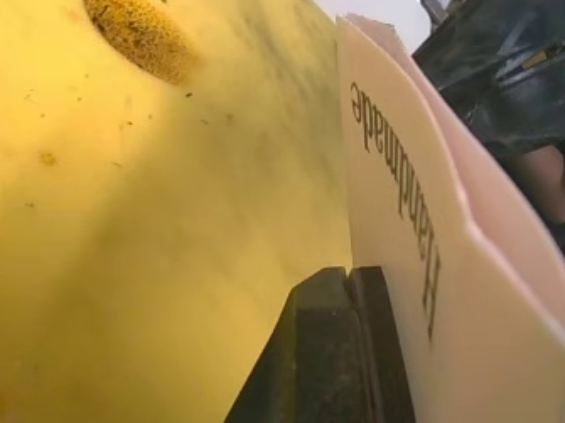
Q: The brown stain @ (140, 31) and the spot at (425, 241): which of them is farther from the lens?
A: the brown stain @ (140, 31)
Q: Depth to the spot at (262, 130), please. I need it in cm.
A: around 23.4 cm
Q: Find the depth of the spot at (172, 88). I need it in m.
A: around 0.211 m
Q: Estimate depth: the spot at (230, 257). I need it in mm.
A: around 185 mm
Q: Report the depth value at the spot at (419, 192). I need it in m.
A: around 0.066 m
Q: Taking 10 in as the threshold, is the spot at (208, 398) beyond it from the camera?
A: no
